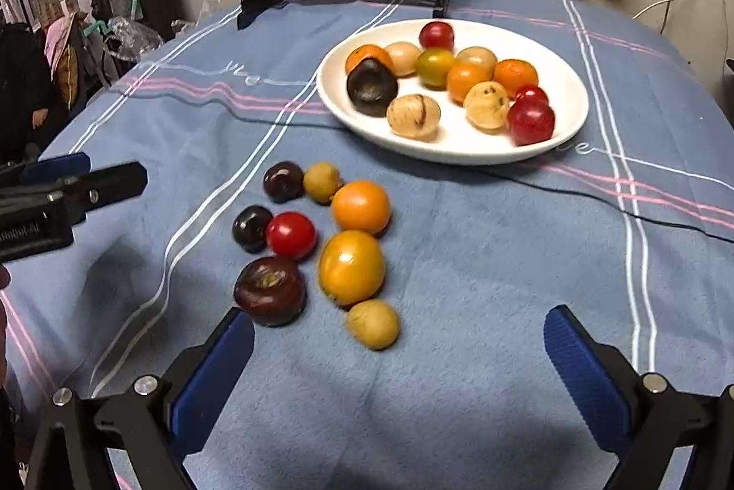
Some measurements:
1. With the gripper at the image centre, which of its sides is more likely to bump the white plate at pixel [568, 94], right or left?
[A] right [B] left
[A]
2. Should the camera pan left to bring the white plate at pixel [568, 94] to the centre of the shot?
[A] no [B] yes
[A]
